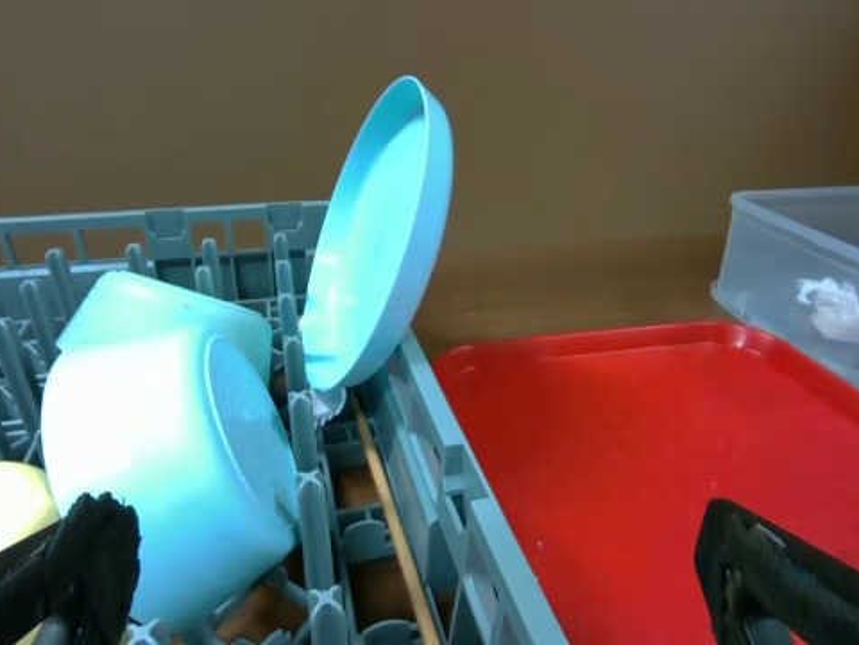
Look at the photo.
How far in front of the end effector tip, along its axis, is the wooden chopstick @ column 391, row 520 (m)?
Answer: 0.148 m.
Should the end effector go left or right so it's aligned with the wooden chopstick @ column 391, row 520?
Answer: Left.
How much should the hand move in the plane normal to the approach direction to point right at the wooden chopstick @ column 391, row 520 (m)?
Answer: Left: 0.013 m, then down: 0.144 m.
